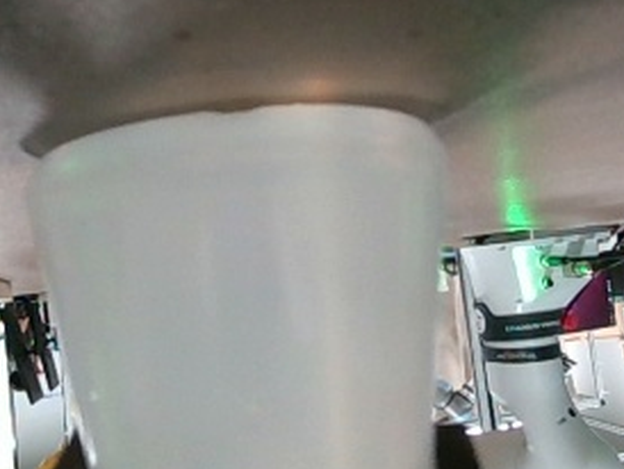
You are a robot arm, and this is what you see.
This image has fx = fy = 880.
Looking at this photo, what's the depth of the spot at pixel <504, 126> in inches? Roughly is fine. 6 in
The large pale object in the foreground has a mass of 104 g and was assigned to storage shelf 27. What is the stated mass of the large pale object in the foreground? The stated mass of the object is 104 g.
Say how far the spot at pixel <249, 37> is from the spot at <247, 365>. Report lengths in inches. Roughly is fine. 2 in
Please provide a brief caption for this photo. Whitish tapered object seen up close
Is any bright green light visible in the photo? Yes, bright green light is visible on the right side.
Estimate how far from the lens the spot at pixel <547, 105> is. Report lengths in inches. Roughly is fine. 5 in
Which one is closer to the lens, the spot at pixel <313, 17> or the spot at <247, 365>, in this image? the spot at pixel <313, 17>
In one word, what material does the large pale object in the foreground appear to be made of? Plastic
